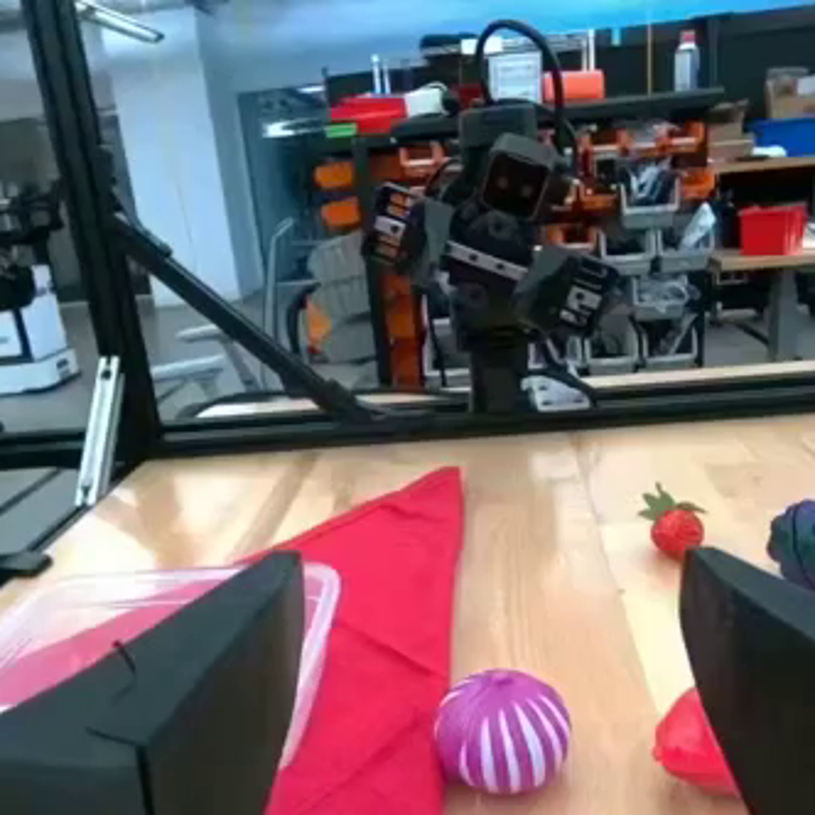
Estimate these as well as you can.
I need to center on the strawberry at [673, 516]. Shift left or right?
right

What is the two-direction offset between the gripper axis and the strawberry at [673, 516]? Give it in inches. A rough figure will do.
6 in to the right, 6 in down

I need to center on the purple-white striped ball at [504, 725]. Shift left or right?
right

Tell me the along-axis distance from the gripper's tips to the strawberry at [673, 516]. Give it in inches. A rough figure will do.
14 in

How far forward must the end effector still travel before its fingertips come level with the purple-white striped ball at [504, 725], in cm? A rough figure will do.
16 cm

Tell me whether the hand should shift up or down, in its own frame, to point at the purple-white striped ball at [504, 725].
down

